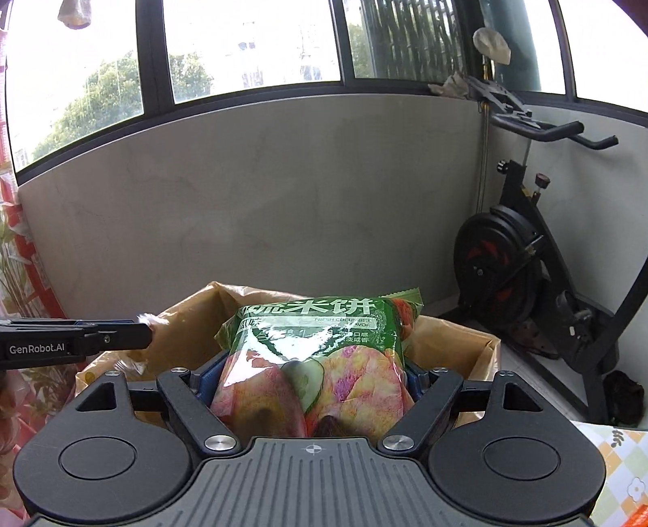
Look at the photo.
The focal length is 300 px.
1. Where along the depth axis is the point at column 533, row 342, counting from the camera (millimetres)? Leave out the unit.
1006
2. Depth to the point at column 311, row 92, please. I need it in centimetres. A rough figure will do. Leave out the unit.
99
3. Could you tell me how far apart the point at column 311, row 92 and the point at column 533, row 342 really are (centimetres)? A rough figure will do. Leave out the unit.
135
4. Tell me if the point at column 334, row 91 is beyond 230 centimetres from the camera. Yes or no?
no
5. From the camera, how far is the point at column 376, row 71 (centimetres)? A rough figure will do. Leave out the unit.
107
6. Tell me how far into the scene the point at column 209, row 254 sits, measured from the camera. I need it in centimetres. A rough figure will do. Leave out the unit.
104
